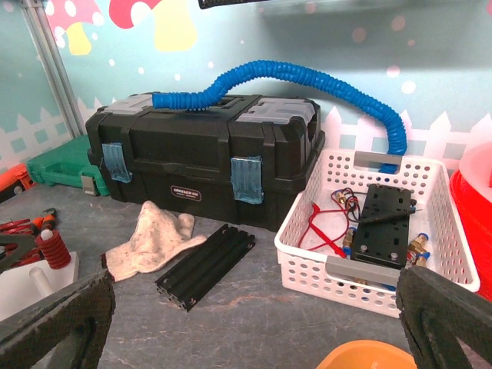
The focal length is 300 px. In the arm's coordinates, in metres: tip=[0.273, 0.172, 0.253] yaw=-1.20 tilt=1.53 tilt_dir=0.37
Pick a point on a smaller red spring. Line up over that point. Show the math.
Smaller red spring: at (54, 249)
Going straight down, the gripper lands: below the image
Error right in the image ≈ -0.281 m
Error up in the image ≈ 0.242 m
Image right, in the arm's axes = (cos(yaw), sin(yaw)) = (cos(-1.20), sin(-1.20)) = (0.362, -0.932)
Image up, in the arm's axes = (-sin(yaw), cos(yaw)) = (0.932, 0.362)
Move = error right × image right + error up × image up = -0.281 × (0.362, -0.932) + 0.242 × (0.932, 0.362) = (0.124, 0.349) m
New position = tip + move = (0.273, 0.172) + (0.124, 0.349) = (0.397, 0.521) m
Distance to move = √(0.124² + 0.349²) = 0.370 m
Already lined up (within 0.02 m)? 0.370 ≥ 0.02, so no
